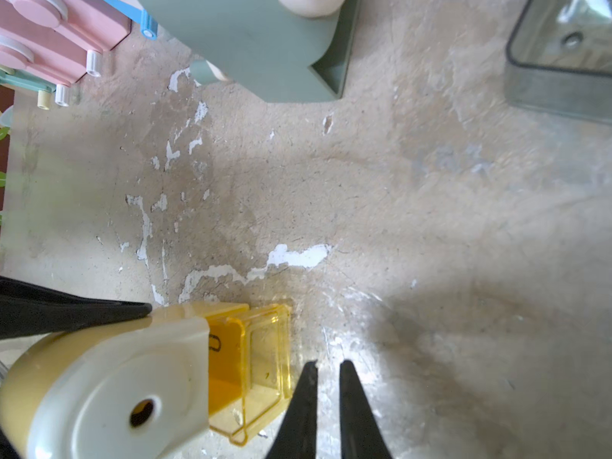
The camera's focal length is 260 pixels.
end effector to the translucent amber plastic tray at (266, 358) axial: 3.1cm
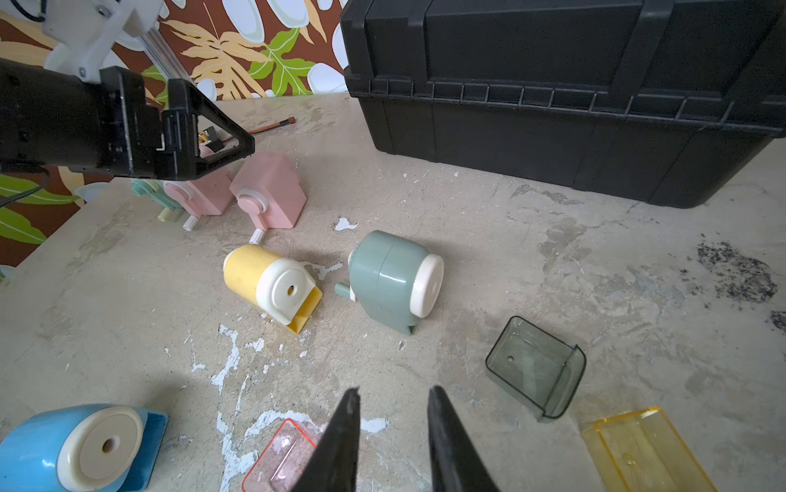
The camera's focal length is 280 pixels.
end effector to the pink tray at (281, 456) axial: 7.0cm
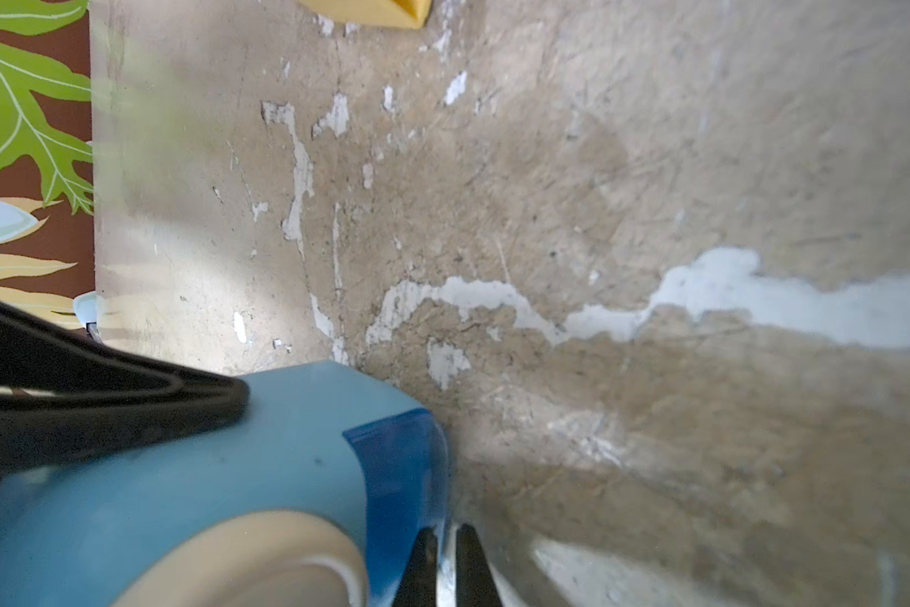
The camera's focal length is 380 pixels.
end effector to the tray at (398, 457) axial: 0.7cm
